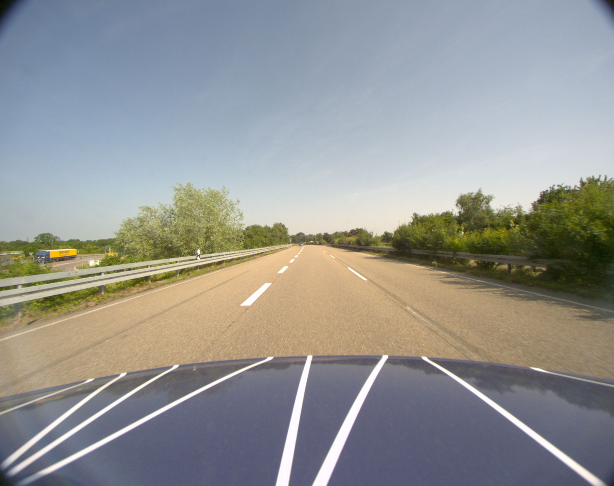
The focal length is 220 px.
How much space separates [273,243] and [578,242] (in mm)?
52370

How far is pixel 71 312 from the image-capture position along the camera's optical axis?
20.5 feet

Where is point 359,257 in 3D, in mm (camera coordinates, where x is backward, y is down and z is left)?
(-20527, 1359, -4853)

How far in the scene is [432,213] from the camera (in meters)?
56.5

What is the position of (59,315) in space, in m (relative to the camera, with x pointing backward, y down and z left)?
(-6.03, 1.94, 6.61)

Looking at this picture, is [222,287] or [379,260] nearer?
[222,287]

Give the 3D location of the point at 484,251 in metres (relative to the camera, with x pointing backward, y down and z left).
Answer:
(-9.07, 0.36, -7.31)

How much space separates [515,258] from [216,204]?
1985cm

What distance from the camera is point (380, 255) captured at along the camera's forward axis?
2151 cm

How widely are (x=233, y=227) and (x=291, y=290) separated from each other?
14.9m

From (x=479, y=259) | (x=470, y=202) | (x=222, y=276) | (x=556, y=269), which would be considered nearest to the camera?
(x=556, y=269)

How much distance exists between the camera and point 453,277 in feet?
29.3

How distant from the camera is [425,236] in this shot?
1341cm

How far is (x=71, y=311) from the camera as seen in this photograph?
6284 millimetres

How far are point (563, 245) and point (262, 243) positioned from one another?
4319 cm

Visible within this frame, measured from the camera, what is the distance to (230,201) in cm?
2162

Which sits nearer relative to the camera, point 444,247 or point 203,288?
point 203,288

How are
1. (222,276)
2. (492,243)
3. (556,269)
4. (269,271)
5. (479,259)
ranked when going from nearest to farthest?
(556,269) → (492,243) → (479,259) → (222,276) → (269,271)

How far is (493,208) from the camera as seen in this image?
3912 centimetres

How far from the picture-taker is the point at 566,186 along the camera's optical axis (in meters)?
36.2

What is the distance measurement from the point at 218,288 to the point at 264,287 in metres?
1.86

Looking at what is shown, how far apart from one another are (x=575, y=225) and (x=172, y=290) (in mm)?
12555

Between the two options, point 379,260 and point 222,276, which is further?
point 379,260
